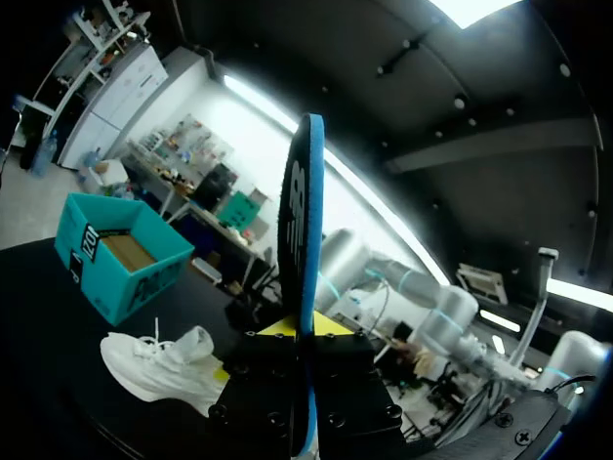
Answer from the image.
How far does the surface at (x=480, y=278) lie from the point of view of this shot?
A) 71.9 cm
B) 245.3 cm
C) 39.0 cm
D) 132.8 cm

B

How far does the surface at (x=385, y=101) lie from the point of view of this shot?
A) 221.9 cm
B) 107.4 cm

A

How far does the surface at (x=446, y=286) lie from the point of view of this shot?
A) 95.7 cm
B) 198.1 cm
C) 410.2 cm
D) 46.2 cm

D

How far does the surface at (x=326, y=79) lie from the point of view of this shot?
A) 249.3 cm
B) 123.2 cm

A

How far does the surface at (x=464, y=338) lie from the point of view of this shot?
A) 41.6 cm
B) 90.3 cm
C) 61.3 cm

A

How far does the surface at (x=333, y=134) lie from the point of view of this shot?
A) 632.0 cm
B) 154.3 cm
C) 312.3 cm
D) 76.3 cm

C

